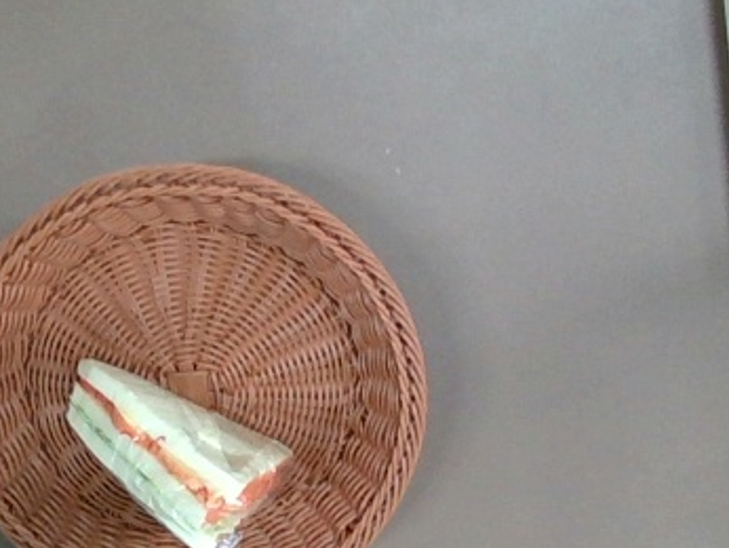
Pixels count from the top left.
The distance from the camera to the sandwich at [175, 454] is 442 millimeters.
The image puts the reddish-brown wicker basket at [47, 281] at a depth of 492 millimeters.
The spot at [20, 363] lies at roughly 502 millimeters from the camera.
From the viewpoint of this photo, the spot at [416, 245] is 542 millimeters away.
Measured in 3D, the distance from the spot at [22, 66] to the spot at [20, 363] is 184 millimeters.
